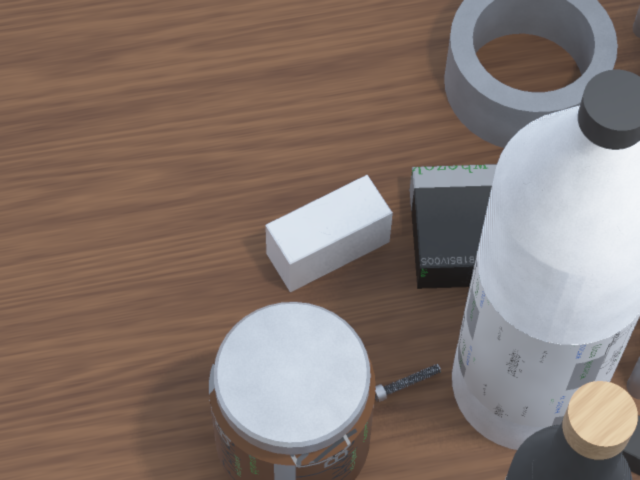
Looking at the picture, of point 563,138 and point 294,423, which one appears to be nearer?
point 563,138

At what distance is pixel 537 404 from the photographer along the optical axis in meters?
0.867

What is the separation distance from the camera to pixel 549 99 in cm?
98.4

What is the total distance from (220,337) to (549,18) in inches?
11.79

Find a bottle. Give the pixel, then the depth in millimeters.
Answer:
(554, 265), 726 millimeters

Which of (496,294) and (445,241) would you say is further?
(445,241)

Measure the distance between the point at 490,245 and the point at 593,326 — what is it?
2.51 inches

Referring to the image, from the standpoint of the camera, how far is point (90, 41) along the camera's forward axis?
3.469ft

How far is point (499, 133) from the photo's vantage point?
1011mm

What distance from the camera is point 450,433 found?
93.7 centimetres

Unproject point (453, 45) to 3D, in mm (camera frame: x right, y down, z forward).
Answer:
(83, -120, 1001)

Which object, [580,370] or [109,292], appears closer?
[580,370]

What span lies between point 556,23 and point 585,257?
14.06 inches

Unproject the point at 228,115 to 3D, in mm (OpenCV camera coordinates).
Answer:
(-58, -80, 1033)

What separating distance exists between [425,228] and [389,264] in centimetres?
3.7

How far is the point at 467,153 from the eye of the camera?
102.2 cm

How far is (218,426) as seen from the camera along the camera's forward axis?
855 millimetres

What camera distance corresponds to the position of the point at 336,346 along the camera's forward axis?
2.792 ft
